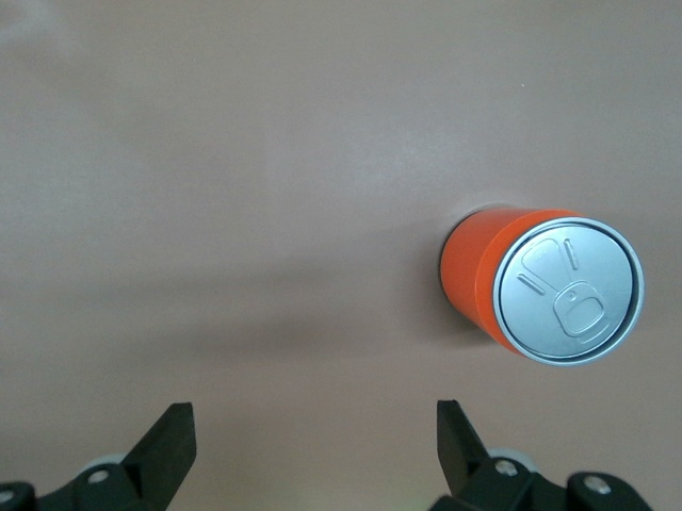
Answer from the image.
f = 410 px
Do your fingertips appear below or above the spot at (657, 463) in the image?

Above.

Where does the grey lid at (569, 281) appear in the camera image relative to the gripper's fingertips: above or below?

Above.

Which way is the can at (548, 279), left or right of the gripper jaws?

Right.

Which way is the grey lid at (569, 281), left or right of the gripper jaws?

Right.

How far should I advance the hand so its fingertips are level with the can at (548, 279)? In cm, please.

27.8 centimeters.

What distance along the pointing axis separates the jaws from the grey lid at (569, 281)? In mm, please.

277 millimeters.

